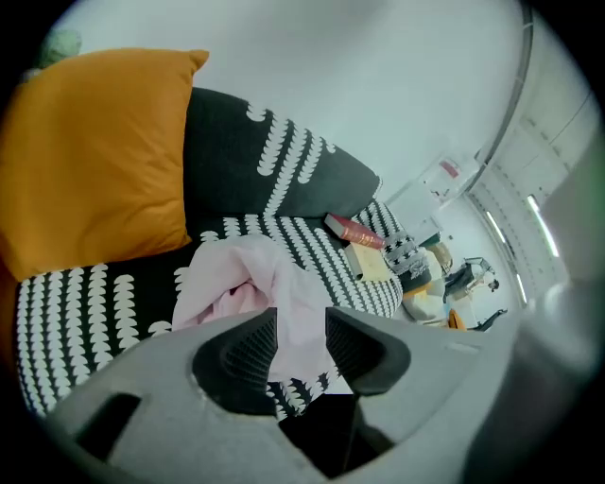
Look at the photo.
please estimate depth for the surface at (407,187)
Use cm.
102.3 centimetres
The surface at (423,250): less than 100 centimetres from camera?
yep
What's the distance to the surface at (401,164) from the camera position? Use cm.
74.1 centimetres
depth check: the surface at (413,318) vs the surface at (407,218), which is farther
the surface at (413,318)
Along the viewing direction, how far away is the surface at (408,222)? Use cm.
104.1 centimetres
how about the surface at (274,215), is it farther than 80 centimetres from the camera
nope
